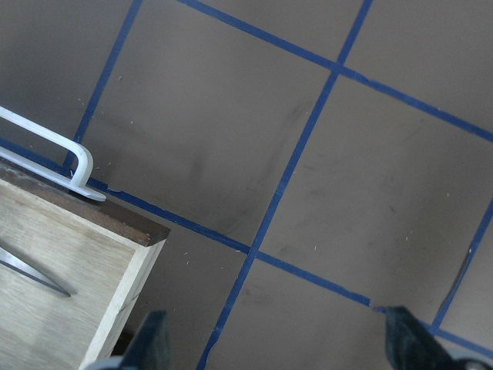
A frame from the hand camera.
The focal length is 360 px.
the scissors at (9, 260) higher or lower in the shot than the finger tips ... higher
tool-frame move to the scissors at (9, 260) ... left by 21.9cm, down by 2.1cm and forward by 14.3cm
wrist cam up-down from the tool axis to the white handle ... up by 4.7cm
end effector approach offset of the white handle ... 12.2cm
